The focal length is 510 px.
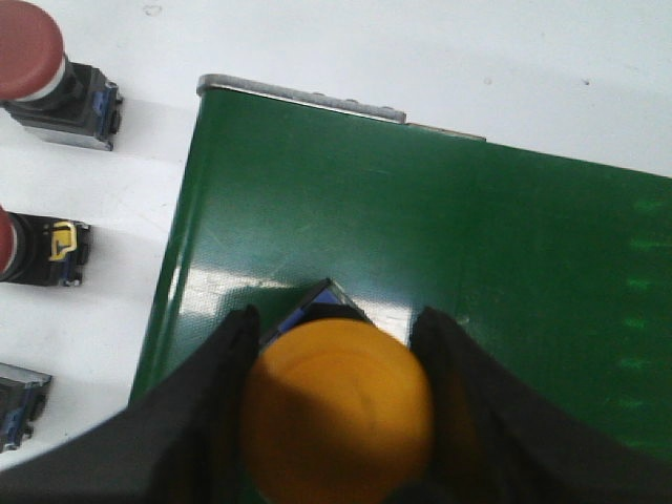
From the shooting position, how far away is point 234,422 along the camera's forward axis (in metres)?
0.100

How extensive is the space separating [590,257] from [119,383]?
0.210 m

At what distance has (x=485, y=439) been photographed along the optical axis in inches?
3.22

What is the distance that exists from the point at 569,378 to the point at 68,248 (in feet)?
0.660

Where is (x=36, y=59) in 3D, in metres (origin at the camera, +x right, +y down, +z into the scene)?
(-0.107, -0.060, 0.185)

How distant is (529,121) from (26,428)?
11.18 inches

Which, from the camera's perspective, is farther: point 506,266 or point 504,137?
point 504,137

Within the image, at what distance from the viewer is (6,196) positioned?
248 mm

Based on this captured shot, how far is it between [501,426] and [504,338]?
0.388 feet

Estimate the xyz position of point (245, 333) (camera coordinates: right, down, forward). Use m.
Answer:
(-0.020, 0.023, 0.111)

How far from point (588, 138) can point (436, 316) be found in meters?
0.211

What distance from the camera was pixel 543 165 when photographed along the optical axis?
19.9 centimetres

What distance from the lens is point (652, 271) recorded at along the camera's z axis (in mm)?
197

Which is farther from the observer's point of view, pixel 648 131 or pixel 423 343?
pixel 648 131

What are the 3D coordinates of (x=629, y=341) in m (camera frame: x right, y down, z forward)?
(0.108, 0.042, 0.192)

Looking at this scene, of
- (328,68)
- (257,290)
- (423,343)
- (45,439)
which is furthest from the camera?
(328,68)

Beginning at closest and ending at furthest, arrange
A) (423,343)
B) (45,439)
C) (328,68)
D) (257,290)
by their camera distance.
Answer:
(423,343) → (257,290) → (45,439) → (328,68)

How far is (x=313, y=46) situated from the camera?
0.905 feet

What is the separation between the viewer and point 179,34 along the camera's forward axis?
269mm

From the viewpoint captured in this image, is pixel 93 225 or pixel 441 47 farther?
pixel 441 47

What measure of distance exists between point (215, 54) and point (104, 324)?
146 mm

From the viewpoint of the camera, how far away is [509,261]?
19.3cm

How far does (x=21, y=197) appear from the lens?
24.8cm
